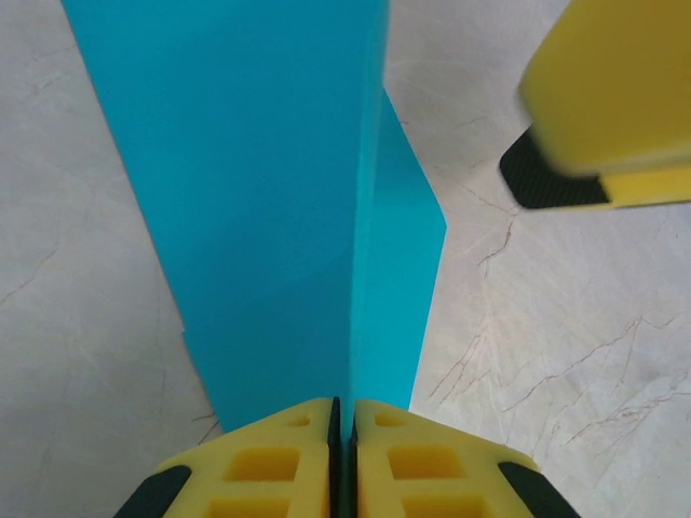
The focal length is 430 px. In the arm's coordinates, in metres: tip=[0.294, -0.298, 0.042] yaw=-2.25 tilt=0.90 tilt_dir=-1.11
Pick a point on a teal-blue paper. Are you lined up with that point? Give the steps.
Teal-blue paper: at (241, 105)
Where the gripper would land if lowered vertically: (300, 419)
Gap right in the picture ≈ -0.025 m
Gap up in the picture ≈ 0.088 m
Picture right, in the arm's axes = (cos(yaw), sin(yaw)) = (cos(-2.25), sin(-2.25)) = (-0.628, -0.778)
Picture up, in the arm's axes = (-sin(yaw), cos(yaw)) = (0.778, -0.628)
Move = gap right × picture right + gap up × picture up = -0.025 × (-0.628, -0.778) + 0.088 × (0.778, -0.628) = (0.084, -0.036) m
Target = tip + move = (0.294, -0.298) + (0.084, -0.036) = (0.378, -0.334) m
Distance to move = √(0.084² + (-0.036)²) = 0.091 m
Lined up (within 0.02 m)? 0.091 ≥ 0.02, so no
